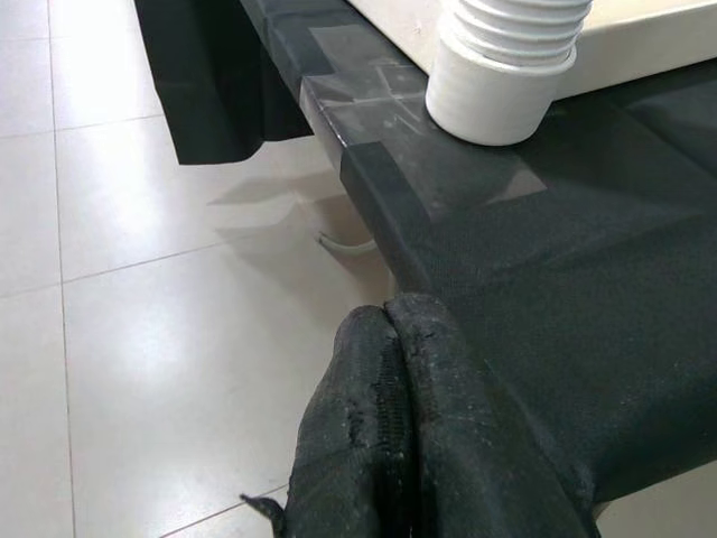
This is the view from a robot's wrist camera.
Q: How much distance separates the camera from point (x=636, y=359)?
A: That's 17.6 centimetres.
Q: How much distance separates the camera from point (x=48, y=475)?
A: That's 79.1 centimetres.
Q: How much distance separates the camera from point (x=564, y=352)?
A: That's 17.6 centimetres.
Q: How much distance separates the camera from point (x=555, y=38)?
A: That's 20.0 centimetres.
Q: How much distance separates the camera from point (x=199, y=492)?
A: That's 80.4 centimetres.
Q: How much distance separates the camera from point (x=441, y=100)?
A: That's 24.9 centimetres.
